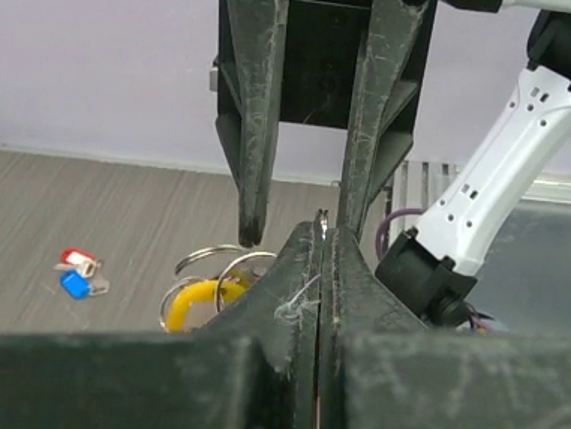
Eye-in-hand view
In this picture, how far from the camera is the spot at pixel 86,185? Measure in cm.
85.4
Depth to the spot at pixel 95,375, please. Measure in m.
0.035
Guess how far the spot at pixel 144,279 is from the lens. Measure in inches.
28.6
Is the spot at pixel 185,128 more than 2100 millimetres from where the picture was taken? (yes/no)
no
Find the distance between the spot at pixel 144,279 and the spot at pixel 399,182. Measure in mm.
369
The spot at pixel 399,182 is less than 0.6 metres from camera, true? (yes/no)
no
